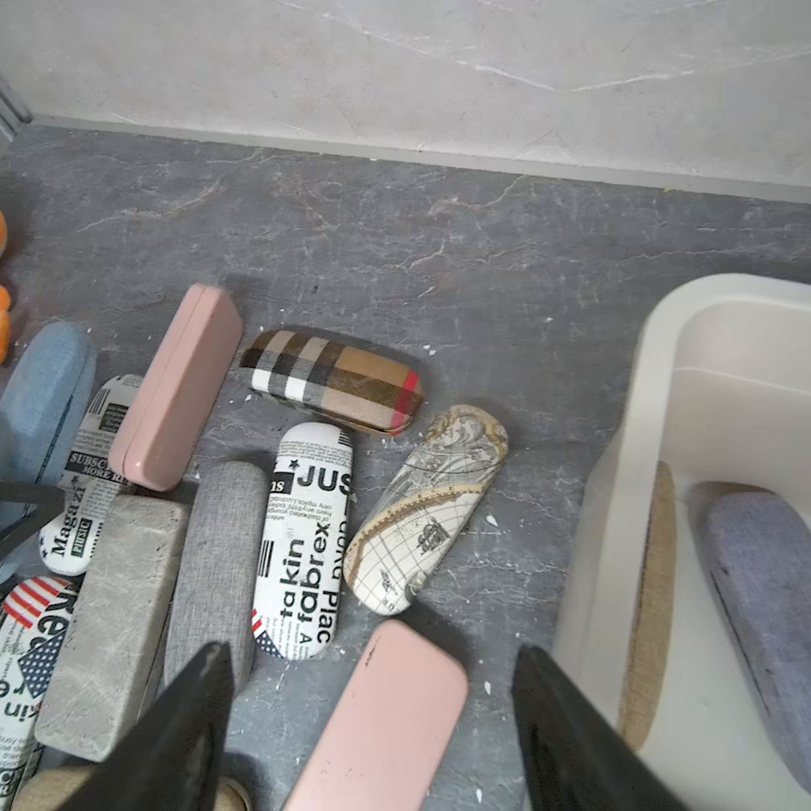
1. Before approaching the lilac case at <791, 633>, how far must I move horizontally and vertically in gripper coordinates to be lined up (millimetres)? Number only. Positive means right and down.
(232, 133)
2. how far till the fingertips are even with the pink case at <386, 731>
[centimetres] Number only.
10.1
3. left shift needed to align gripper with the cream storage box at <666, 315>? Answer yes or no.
No.
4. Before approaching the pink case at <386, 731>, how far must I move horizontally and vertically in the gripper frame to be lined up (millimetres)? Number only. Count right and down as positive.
(4, 199)
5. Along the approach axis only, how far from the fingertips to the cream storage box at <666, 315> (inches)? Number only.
5.3
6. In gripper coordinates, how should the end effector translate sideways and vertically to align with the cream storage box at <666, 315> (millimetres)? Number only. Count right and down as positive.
(126, -32)
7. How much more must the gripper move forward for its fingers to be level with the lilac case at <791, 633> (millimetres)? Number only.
115
